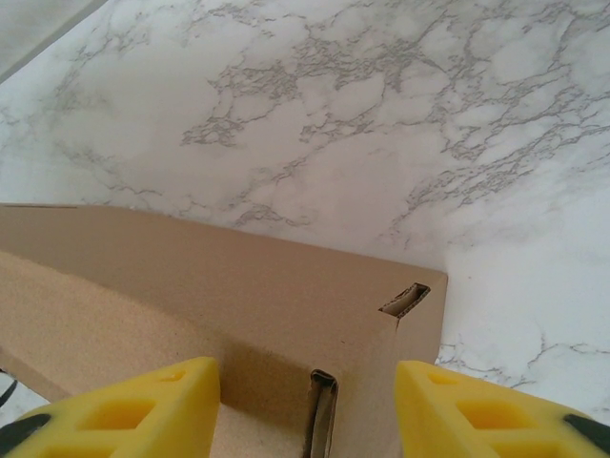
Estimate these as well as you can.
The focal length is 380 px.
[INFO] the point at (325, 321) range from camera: 4.8 inches
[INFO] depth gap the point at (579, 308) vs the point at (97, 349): 2.1 inches
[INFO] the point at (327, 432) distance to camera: 3.6 inches
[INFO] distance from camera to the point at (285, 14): 10.6 inches
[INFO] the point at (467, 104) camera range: 8.3 inches
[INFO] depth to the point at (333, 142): 9.9 inches
